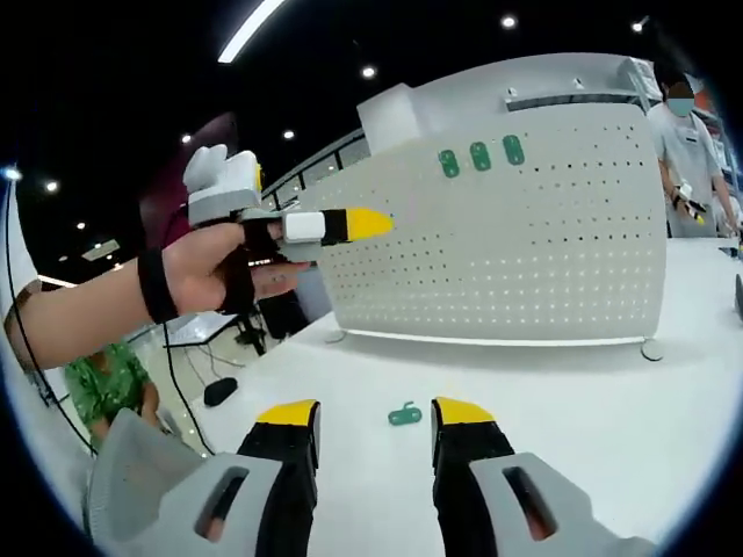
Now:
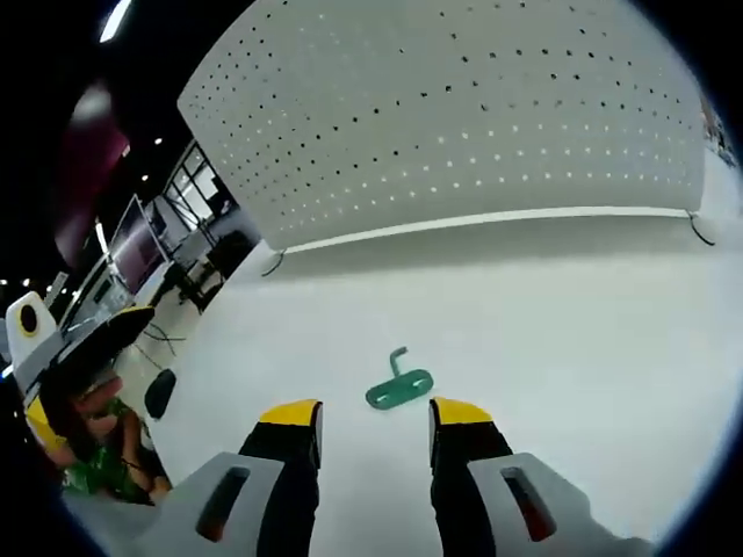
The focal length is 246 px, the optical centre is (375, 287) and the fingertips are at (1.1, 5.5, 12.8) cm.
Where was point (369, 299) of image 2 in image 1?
[400, 376]
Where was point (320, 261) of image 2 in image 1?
[374, 346]
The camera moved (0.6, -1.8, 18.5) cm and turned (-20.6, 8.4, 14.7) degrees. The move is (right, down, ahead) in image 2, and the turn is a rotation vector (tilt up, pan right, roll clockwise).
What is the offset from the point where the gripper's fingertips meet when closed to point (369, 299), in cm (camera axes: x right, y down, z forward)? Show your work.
In image 1: (400, 376)
Lens distortion: too large to triangulate
Depth by eye: about 24.3 cm
Right of the camera = (x - centre x) * depth / focal length = (369 - 375) * 24.3 / 246 = -0.6 cm
Down from the camera = (y - centre y) * depth / focal length = (299 - 287) * 24.3 / 246 = 1.2 cm
From the fingertips = (right, down, depth) - fingertips = (-0.6, 1.2, 24.3) - (1.1, 5.5, 12.8) = (-1.7, -4.3, 11.5) cm
If I closed now, would that point be between the fingertips? no
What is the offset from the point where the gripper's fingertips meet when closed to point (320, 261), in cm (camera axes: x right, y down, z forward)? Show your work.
In image 1: (374, 346)
Lens distortion: small
Without the rotation = (374, 346) rotated by (20.6, -8.4, -14.7) degrees = (342, 260)
Shift in x = 342 - 320 = 22 px
Pixels from centre = 342 - 375 = -33 px
Depth = (focal length * move right - pixels from centre * move ahead) / shift = (246 * 0.6 - (-33) * 18.5) / 22 = (147.6 - (-610.5)) / 22 = 758.1 / 22 = 34.5 cm
Right of the camera = (x - centre x) * depth / focal length = (320 - 375) * 34.5 / 246 = -7.7 cm
Down from the camera = (y - centre y) * depth / focal length = (261 - 287) * 34.5 / 246 = -3.6 cm
From the fingertips = (right, down, depth) - fingertips = (-7.7, -3.6, 34.5) - (1.1, 5.5, 12.8) = (-8.8, -9.1, 21.7) cm
If I closed now, would that point be between the fingertips? no
